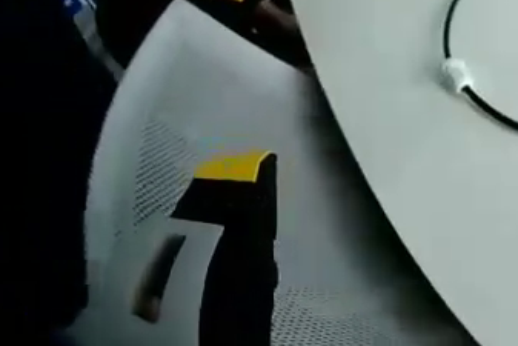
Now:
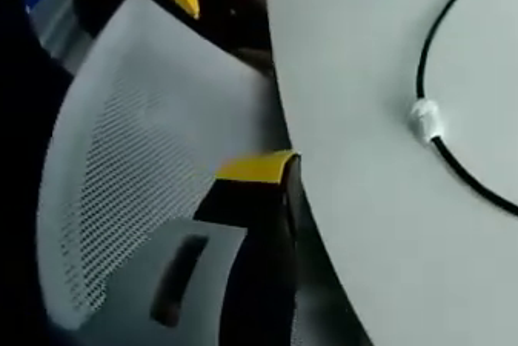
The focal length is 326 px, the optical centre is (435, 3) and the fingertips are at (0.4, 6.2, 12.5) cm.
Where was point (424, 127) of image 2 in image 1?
[454, 80]
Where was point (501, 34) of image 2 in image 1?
[513, 3]
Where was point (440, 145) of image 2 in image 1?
[470, 92]
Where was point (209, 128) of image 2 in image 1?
[254, 117]
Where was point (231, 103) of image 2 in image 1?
[271, 96]
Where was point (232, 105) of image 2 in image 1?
[273, 98]
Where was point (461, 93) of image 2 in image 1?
[484, 51]
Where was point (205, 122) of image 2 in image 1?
[250, 113]
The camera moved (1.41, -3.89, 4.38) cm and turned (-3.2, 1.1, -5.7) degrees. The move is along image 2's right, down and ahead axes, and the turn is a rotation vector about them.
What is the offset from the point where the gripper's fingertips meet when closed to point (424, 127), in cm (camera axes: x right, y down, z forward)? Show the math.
In image 1: (454, 80)
Lens distortion: small
With the camera's turn undone = (454, 80) rotated by (3.2, -1.1, 5.7) degrees = (441, 62)
Shift in y = 62 - 127 = -65 px
Pixels from centre = 62 - 3 = 59 px
Depth = (focal length · move down - pixels from centre · move ahead) / shift = (326 · (-3.89) - 59 · 4.38) / (-65) = (-1268.14 - 258.42) / (-65) = -1526.56 / (-65) = 23.5 cm
Right of the camera ≈ -0.9 cm
Down from the camera ≈ 9.4 cm
From the fingertips = (right, down, depth) - fingertips = (-0.9, 9.4, 23.5) - (0.4, 6.2, 12.5) = (-1.3, 3.2, 11.0) cm
Between the fingers? no
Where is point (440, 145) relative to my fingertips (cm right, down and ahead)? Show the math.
In image 1: (470, 92)
Lens distortion: small
With the camera's turn undone = (470, 92) rotated by (3.2, -1.1, 5.7) degrees = (455, 75)
Shift in y = 75 - 145 = -70 px
Pixels from centre = 75 - 3 = 72 px
Depth = (focal length · move down - pixels from centre · move ahead) / shift = (326 · (-3.89) - 72 · 4.38) / (-70) = (-1268.14 - 315.36) / (-70) = -1583.5 / (-70) = 22.6 cm
Right of the camera ≈ 0.3 cm
Down from the camera ≈ 10.5 cm
From the fingertips = (right, down, depth) - fingertips = (0.3, 10.5, 22.6) - (0.4, 6.2, 12.5) = (-0.1, 4.3, 10.1) cm
Between the fingers? no
